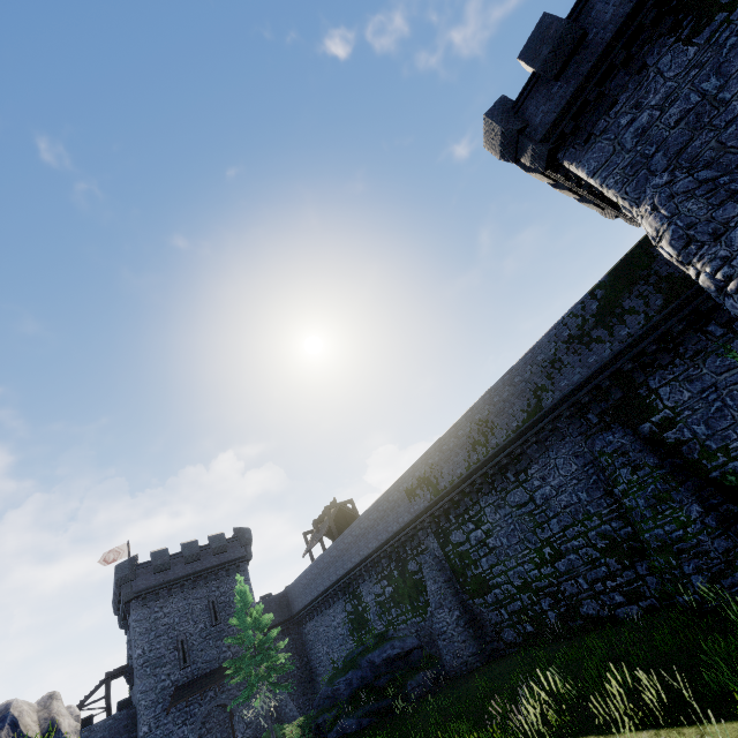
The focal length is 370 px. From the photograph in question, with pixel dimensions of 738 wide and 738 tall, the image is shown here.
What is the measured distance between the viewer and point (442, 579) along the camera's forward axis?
21.3 meters

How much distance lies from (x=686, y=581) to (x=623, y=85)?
15358 mm

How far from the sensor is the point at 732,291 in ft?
30.7

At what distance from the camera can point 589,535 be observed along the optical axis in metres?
15.4

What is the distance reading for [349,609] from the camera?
30062mm

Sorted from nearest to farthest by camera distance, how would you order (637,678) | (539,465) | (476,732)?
(637,678)
(476,732)
(539,465)

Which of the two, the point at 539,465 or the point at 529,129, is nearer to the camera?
the point at 529,129

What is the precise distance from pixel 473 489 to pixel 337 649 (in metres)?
22.8

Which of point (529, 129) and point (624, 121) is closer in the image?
point (624, 121)

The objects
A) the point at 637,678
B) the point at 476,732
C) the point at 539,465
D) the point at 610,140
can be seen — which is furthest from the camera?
the point at 539,465

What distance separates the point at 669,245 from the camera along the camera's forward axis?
1034cm

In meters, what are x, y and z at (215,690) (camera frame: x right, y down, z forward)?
(-12.57, 26.23, 30.14)

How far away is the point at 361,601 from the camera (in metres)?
28.7

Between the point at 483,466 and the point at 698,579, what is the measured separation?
8984 mm

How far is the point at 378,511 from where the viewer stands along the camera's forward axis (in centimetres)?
2592

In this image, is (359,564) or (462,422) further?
(359,564)

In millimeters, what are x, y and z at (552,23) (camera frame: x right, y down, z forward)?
(6032, -11326, 12102)

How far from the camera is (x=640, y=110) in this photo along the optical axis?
11.1 metres

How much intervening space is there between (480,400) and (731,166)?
40.1ft

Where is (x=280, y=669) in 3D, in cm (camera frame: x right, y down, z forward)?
(-625, 2129, 2616)

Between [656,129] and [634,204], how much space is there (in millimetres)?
2037

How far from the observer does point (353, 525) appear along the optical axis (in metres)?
28.5

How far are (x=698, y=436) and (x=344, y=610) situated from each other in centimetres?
2874
